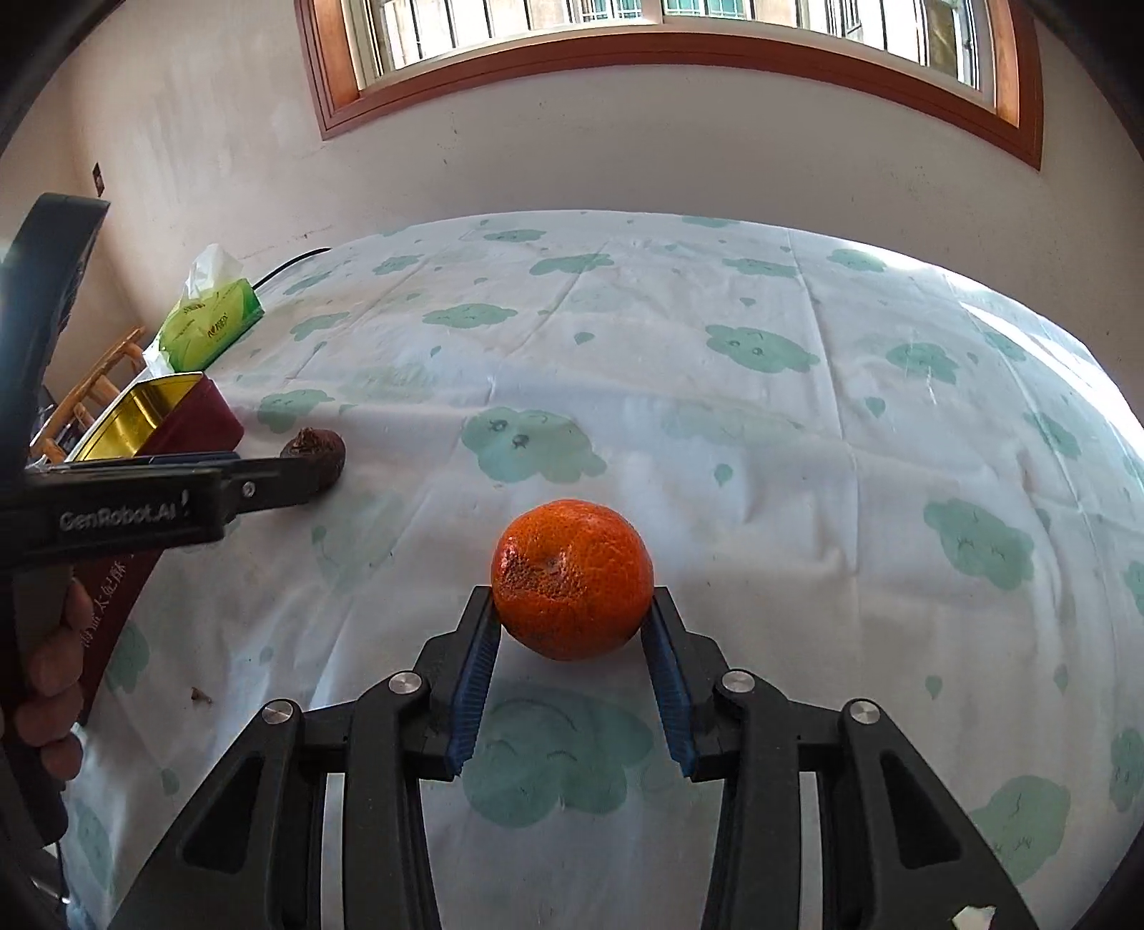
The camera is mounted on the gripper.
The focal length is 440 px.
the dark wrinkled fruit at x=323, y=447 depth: 7.1 in
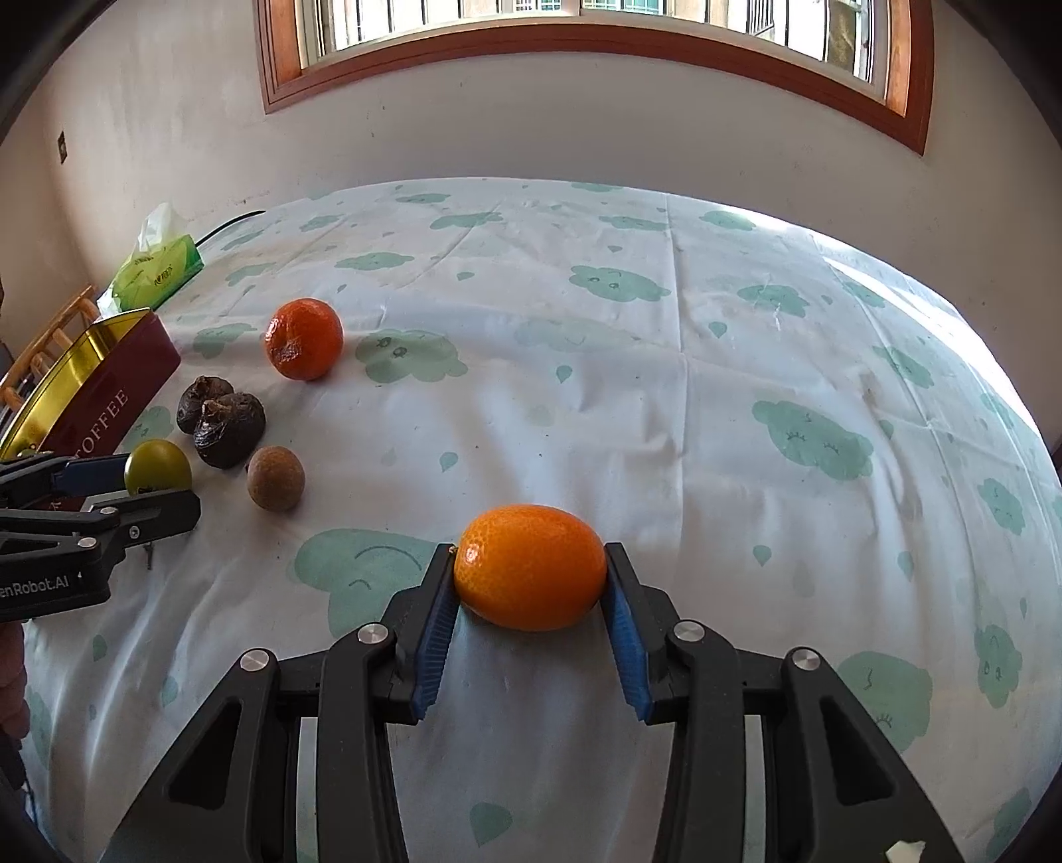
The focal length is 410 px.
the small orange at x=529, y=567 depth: 3.8 in
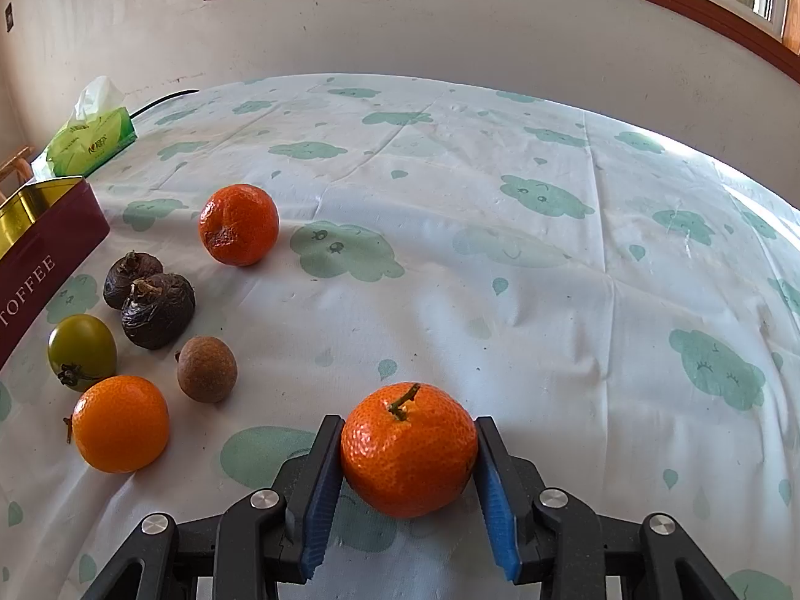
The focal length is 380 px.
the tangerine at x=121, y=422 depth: 3.9 in
